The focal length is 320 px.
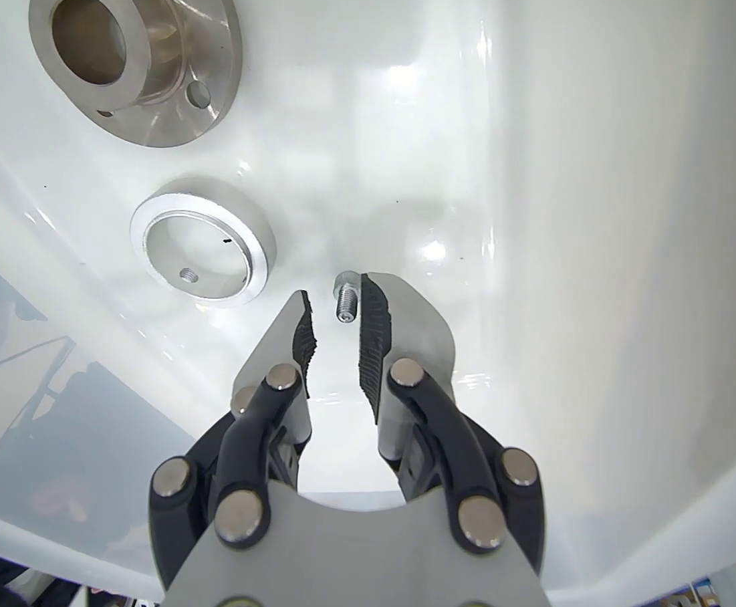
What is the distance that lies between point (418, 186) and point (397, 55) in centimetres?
3.7

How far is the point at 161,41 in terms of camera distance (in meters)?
0.067

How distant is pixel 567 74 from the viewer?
0.083 m

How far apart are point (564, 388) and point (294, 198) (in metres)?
0.175

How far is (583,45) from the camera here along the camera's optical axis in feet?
0.256

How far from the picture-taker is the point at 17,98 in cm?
9.0

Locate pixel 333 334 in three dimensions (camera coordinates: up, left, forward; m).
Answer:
(-0.015, 0.019, 0.157)

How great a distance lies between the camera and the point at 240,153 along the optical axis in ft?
0.329

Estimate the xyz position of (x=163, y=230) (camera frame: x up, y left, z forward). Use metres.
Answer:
(0.027, 0.078, 0.118)

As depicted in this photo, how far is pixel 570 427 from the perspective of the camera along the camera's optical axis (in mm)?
207

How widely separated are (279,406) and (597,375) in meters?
0.172

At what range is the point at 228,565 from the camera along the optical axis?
51mm

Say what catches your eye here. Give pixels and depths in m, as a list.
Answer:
- bolt (346, 299): 0.126 m

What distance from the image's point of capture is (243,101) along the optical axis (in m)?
0.090

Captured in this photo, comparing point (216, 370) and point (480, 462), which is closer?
point (480, 462)

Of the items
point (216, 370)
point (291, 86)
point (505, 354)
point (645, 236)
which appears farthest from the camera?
point (216, 370)

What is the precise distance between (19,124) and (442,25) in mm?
137
